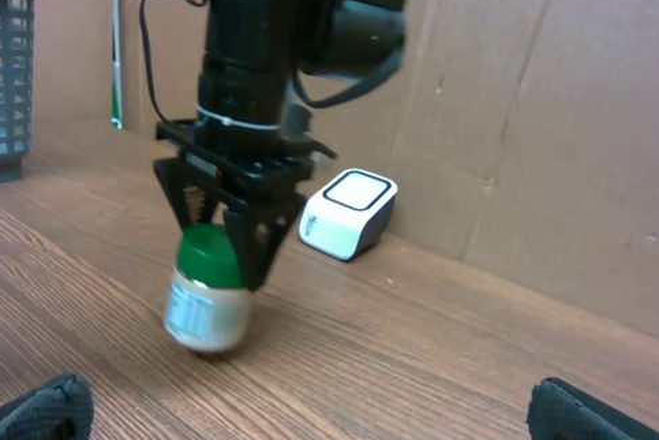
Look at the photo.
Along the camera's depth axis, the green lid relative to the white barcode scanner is closer.
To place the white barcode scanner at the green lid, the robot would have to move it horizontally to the left in the image.
